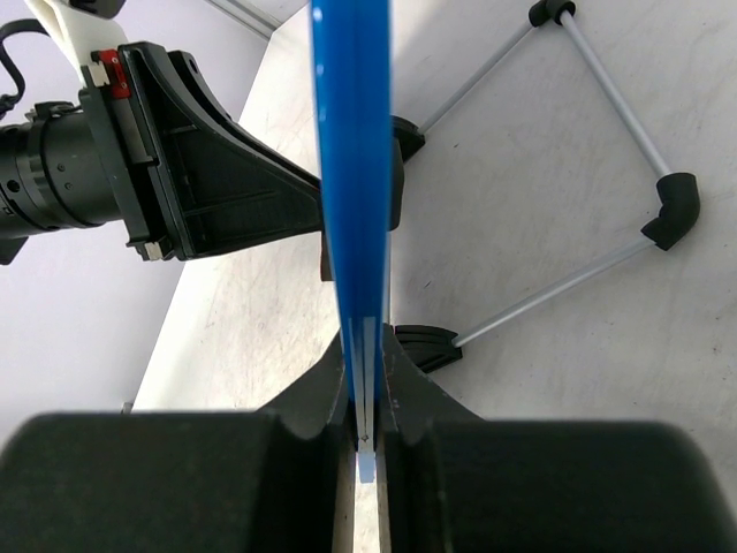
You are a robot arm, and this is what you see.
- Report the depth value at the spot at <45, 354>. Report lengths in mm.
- Roughly 714 millimeters
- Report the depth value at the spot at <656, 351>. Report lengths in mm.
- Roughly 141 millimeters
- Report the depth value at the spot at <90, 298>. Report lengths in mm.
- Roughly 731 millimeters
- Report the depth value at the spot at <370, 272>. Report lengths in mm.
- Roughly 68 millimeters
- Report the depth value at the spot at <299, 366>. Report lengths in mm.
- Roughly 327 millimeters
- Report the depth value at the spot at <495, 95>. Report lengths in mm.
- Roughly 241 millimeters
